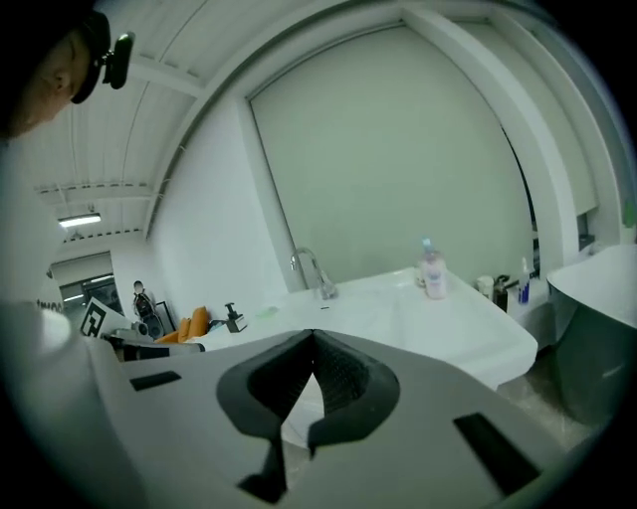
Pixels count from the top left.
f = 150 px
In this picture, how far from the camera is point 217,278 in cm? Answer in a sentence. That's 117.4 centimetres.
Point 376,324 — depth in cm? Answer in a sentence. Point 376,324 sits about 38.5 centimetres away.
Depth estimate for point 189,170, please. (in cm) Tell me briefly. Roughly 120.1 centimetres.
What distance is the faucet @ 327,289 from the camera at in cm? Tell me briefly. Somewhere near 65.0 centimetres.
